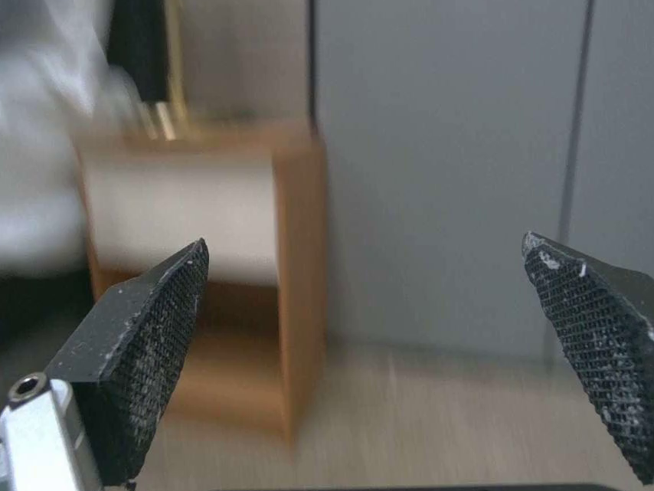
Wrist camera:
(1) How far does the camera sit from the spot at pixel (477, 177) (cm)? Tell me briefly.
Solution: In camera coordinates, the spot at pixel (477, 177) has a depth of 72.2 cm.
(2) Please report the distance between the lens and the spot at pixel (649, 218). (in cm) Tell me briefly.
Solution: In camera coordinates, the spot at pixel (649, 218) has a depth of 67.5 cm.
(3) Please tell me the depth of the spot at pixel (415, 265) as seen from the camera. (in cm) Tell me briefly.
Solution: The spot at pixel (415, 265) is at a depth of 82.7 cm.
